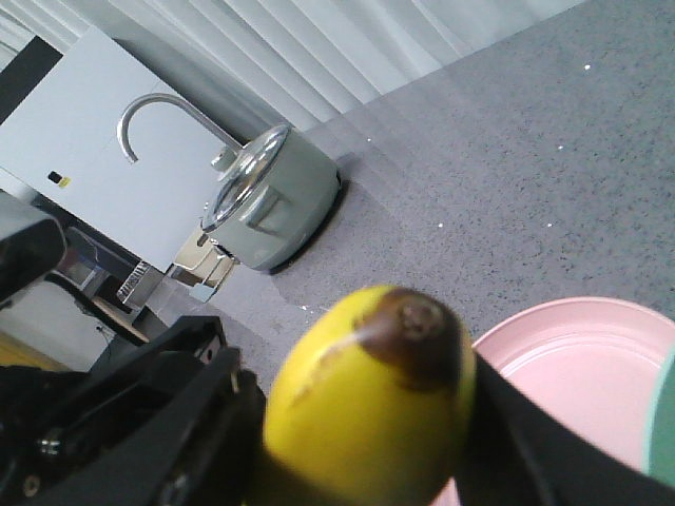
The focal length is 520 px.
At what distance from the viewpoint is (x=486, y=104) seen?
0.693 m

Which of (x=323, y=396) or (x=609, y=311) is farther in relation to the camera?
(x=609, y=311)

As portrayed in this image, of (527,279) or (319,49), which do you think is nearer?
(527,279)

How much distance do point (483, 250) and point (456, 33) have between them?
46.7 cm

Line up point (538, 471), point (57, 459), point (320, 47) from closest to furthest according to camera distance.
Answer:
point (538, 471)
point (57, 459)
point (320, 47)

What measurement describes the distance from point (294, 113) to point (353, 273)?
0.762m

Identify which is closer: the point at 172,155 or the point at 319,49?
the point at 319,49

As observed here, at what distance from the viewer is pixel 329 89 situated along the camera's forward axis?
1.153 m

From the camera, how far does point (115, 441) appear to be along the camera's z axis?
6.12 inches

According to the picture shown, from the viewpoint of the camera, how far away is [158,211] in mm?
1663

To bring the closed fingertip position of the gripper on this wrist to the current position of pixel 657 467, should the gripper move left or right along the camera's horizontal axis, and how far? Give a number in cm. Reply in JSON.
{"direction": "right", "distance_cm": 11.2}

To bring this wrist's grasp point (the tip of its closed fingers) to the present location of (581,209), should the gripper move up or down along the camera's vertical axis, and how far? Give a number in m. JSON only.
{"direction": "up", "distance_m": 0.058}

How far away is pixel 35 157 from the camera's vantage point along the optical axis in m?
1.530

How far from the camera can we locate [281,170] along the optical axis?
2.617ft

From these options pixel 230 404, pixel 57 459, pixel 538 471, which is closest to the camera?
pixel 538 471

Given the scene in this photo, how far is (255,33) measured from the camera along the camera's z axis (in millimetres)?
1140

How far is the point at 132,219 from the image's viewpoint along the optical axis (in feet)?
5.390

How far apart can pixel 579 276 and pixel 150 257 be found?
1.498m

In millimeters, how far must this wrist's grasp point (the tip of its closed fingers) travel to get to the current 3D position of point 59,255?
115

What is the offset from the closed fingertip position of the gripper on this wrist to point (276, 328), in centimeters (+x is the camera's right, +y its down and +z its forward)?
(-8.6, 9.5, 63.7)

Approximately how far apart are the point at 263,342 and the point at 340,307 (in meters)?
0.691

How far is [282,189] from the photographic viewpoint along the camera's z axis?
31.53 inches

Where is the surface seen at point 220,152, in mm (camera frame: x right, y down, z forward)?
(-192, -150, 881)

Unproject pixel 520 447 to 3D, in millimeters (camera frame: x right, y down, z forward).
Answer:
(26, 29, 73)

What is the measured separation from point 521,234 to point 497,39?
0.441 meters

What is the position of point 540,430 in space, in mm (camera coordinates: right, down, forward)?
(30, 28, 77)

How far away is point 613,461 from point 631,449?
262 mm
